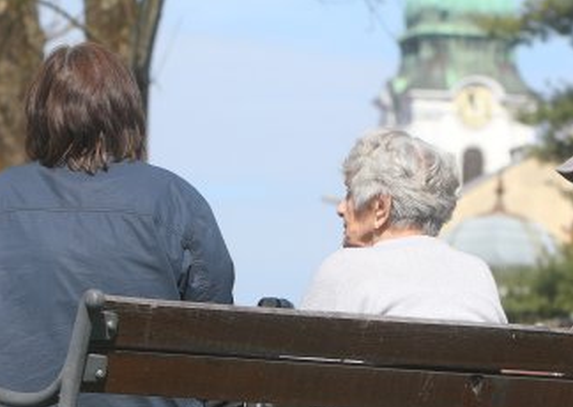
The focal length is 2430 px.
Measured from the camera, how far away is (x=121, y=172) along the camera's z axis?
648cm

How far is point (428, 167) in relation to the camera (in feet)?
21.7

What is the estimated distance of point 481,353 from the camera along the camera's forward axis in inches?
239

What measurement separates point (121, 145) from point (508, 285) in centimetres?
3512

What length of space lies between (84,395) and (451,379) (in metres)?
0.94

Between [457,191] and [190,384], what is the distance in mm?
1205

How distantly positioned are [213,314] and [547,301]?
34781mm

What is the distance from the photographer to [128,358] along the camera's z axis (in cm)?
577

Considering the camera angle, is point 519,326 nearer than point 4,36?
Yes

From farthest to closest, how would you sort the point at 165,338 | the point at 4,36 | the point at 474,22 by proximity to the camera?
1. the point at 474,22
2. the point at 4,36
3. the point at 165,338

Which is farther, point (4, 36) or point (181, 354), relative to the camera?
point (4, 36)

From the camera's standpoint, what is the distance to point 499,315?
651cm

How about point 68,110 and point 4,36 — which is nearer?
point 68,110

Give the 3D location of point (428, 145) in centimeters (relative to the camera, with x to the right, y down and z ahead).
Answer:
(39, -16, 669)

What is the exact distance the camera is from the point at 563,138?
41.4m

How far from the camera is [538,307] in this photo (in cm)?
4023

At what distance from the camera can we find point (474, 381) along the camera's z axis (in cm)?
613

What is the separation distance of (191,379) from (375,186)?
3.26 feet

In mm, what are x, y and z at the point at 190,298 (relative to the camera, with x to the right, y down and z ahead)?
(-257, 252, 6483)

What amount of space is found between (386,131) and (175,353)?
1.14 metres

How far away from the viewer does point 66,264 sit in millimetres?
6326

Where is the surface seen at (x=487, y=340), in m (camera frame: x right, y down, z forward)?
(0.50, 0.34, 6.06)

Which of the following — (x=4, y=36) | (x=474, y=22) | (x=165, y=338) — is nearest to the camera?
(x=165, y=338)
